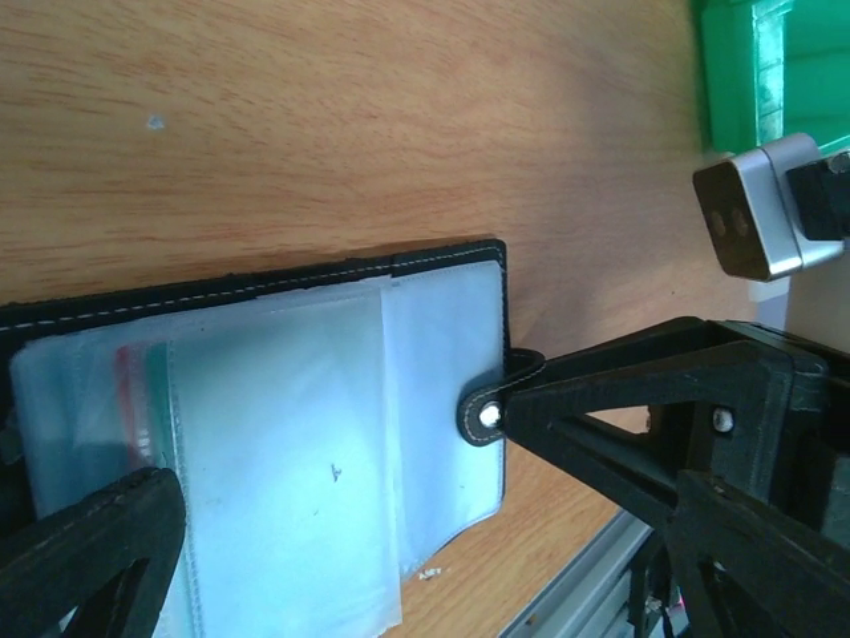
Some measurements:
Operator: side-to-side offset of the card holder at <207, 375> from fingertips
[millimetres] Just the number. Positive means right.
Robot: -43
Operator: From this vantage point, how far off is the card holder at <207, 375>, in millimetres? Just the number.
Robot: 102
Operator: What vertical correction in the tool frame aligns the tool tip with the card holder at <207, 375>, in millimetres? Just the number. Positive means up.
Robot: 17
